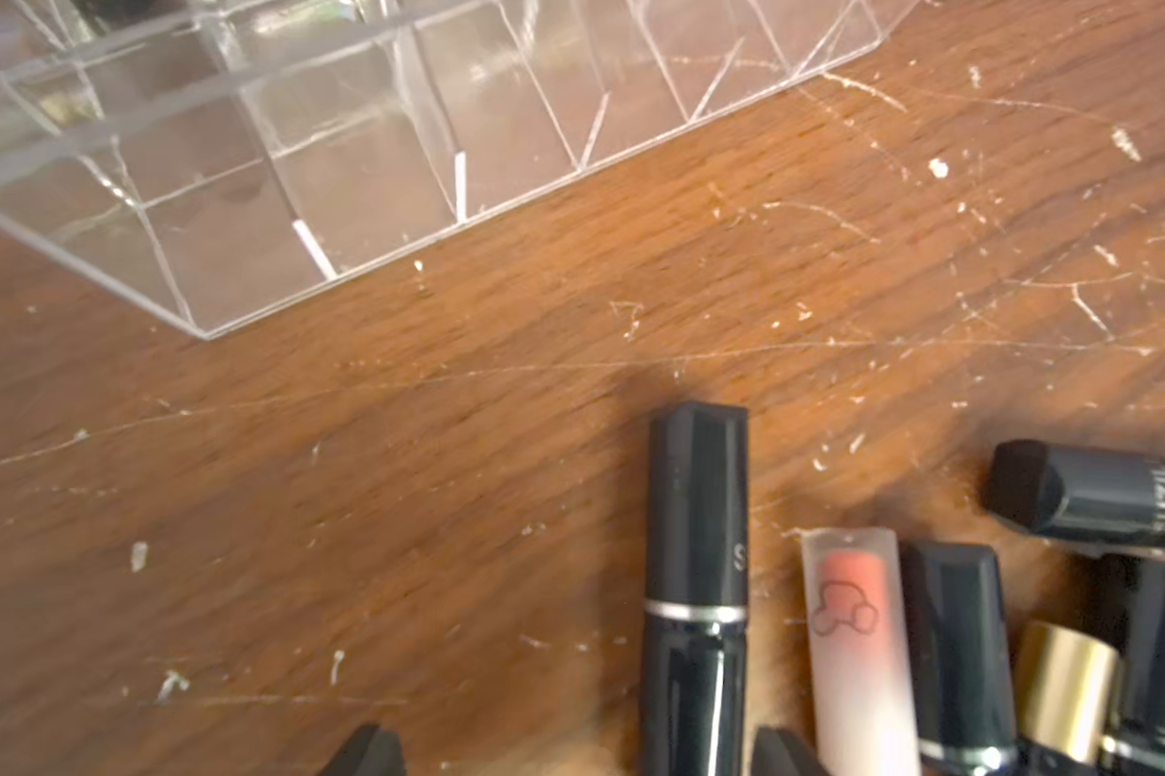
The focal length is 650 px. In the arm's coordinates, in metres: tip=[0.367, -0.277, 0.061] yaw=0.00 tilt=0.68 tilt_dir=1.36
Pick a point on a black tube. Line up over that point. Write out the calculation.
Black tube: pixel (693, 624)
Where the gripper would land: (537, 676)
Error right in the image ≈ 0.027 m
Error up in the image ≈ 0.011 m
Image right, in the arm's axes = (cos(yaw), sin(yaw)) = (cos(0.00), sin(0.00)) = (1.000, 0.000)
Image up, in the arm's axes = (-sin(yaw), cos(yaw)) = (0.000, 1.000)
Move = error right × image right + error up × image up = 0.027 × (1.000, 0.000) + 0.011 × (0.000, 1.000) = (0.027, 0.011) m
Target = tip + move = (0.367, -0.277) + (0.027, 0.011) = (0.394, -0.266) m
Distance to move = √(0.027² + 0.011²) = 0.029 m
Lined up before moving (within 0.02 m)? 0.029 ≥ 0.02, so no
